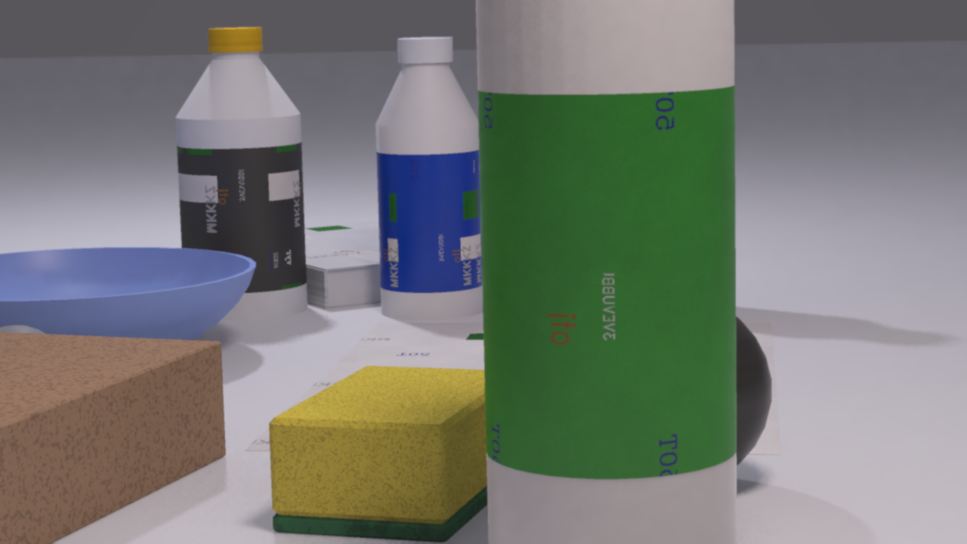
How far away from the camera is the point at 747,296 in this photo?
1.146 meters

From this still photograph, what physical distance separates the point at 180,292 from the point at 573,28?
421 millimetres

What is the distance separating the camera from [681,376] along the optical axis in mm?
574

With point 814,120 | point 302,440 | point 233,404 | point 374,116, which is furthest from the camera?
point 374,116

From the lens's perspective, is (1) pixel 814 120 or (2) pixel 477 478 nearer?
(2) pixel 477 478

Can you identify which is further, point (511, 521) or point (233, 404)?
point (233, 404)

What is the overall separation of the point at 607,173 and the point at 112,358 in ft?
0.855

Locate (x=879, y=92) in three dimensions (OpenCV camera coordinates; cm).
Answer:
(60.4, -27.3, 305.1)

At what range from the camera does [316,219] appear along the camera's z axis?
1572mm

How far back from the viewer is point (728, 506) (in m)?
0.596

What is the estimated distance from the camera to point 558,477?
578 millimetres

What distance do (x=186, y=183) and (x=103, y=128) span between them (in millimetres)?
1591

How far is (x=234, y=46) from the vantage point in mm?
1103

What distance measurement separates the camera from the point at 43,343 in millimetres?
782

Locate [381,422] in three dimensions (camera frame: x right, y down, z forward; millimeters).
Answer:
(-34, 49, 658)

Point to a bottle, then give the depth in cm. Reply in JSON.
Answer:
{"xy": [428, 190], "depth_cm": 108.0}

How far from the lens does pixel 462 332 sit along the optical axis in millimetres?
1050

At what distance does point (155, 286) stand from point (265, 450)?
0.302 metres
